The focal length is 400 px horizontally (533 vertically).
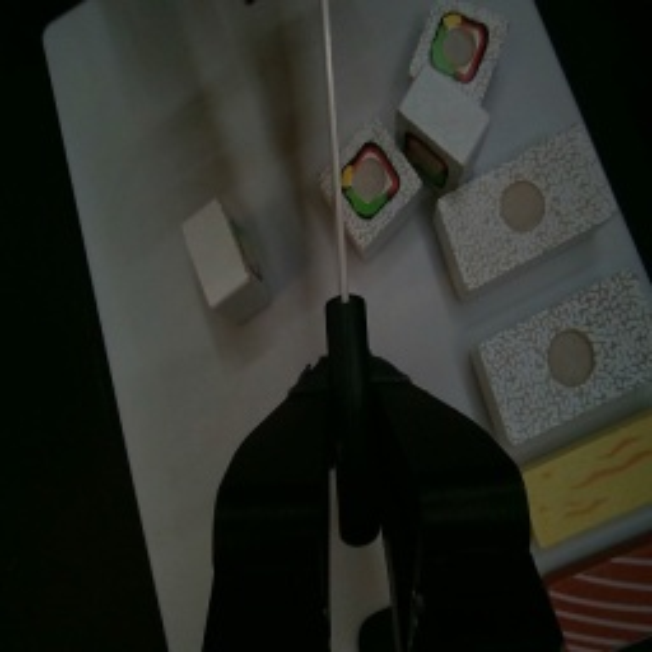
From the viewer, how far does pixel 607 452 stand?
17.1 cm

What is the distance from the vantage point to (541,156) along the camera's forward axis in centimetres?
17.9

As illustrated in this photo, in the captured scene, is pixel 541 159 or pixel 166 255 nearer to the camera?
pixel 541 159

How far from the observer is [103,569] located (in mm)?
207

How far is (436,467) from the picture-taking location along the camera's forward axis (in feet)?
0.251

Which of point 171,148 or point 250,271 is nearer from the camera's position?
point 250,271

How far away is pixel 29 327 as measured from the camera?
231 mm

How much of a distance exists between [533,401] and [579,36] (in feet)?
0.491

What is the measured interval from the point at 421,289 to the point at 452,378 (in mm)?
36

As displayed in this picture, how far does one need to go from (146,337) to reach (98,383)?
0.112ft

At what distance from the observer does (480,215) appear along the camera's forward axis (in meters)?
0.180

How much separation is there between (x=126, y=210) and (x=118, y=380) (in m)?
0.073

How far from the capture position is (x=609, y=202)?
173 mm

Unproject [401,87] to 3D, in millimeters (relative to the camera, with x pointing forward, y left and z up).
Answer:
(214, -39, 95)

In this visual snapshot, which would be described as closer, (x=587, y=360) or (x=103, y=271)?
(x=587, y=360)

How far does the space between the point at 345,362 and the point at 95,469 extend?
0.175 meters

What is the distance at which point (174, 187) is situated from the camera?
0.226 metres

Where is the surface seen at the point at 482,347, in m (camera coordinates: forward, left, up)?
(0.174, -0.067, -0.008)

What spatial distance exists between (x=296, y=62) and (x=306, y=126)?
0.031 m

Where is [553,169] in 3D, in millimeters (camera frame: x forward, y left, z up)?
(178, -101, 52)

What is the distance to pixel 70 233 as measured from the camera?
234 mm
